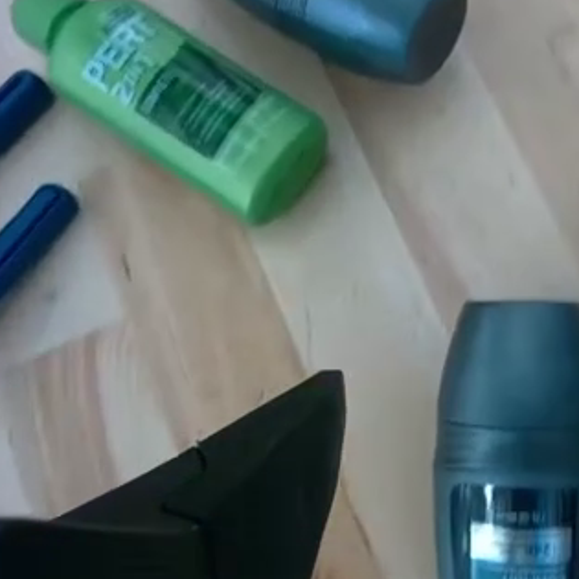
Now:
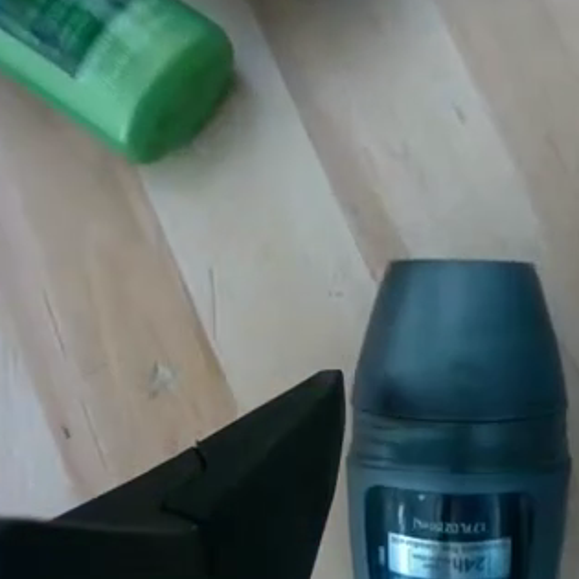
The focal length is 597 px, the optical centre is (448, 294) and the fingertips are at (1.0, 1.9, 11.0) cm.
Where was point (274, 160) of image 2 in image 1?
[358, 221]
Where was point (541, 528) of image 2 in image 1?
out of view
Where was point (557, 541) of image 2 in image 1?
out of view
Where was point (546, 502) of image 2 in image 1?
out of view
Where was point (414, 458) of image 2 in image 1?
[488, 460]
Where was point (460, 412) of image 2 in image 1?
[523, 422]
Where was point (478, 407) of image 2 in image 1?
[538, 418]
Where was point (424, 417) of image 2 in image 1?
[494, 426]
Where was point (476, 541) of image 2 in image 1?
[543, 529]
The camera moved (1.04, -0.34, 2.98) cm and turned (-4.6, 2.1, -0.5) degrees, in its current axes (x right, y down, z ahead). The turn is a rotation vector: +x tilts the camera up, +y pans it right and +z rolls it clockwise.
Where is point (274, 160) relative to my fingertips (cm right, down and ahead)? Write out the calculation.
Same point in image 1: (358, 221)
Lens distortion: small
Without the rotation = (358, 221) rotated by (4.6, -2.1, 0.5) degrees = (335, 170)
Parallax in x = 335 - 274 = 61 px
Pixels from centre = 335 - 448 = -113 px
Depth = (focal length * move right - pixels from centre * move ahead) / parallax = (597 * 1.04 - (-113) * 2.98) / 61 = (620.88 - (-336.74)) / 61 = 957.62 / 61 = 15.7 cm
Right of the camera = (x - centre x) * depth / focal length = (274 - 448) * 15.7 / 597 = -4.6 cm
Down from the camera = (y - centre y) * depth / focal length = (160 - 294) * 15.7 / 597 = -3.5 cm
From the fingertips = (right, down, depth) - fingertips = (-4.6, -3.5, 15.7) - (1.0, 1.9, 11.0) = (-5.6, -5.4, 4.7) cm
Between the fingers? no
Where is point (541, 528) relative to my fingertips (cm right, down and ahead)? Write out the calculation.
Same point in image 1: out of view, so can't triangulate
Depth by eye ≈ 11.5 cm
Right of the camera = (x - centre x) * depth / focal length = (541 - 448) * 11.5 / 597 = 1.8 cm
Down from the camera = (y - centre y) * depth / focal length = (528 - 294) * 11.5 / 597 = 4.5 cm
From the fingertips = (right, down, depth) - fingertips = (1.8, 4.5, 11.5) - (1.0, 1.9, 11.0) = (0.8, 2.6, 0.5) cm
Between the fingers? no
